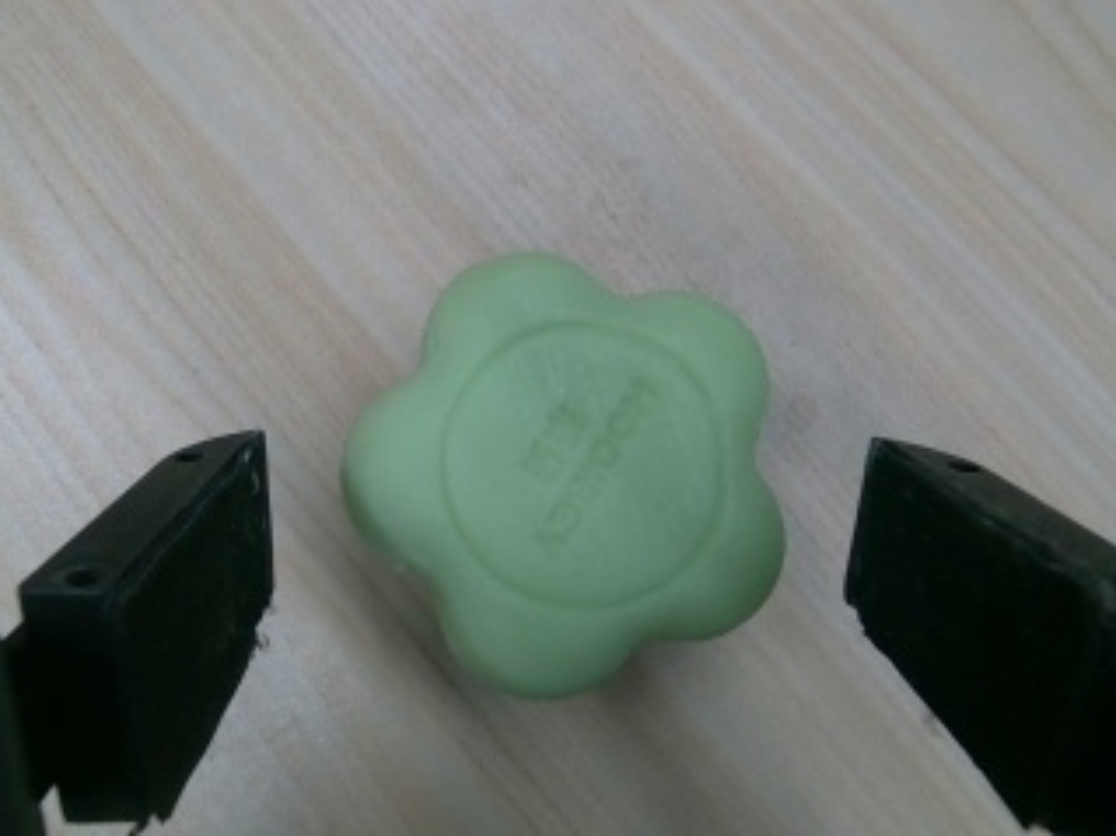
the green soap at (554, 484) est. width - 6.1 cm.
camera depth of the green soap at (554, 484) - 10.2 cm.
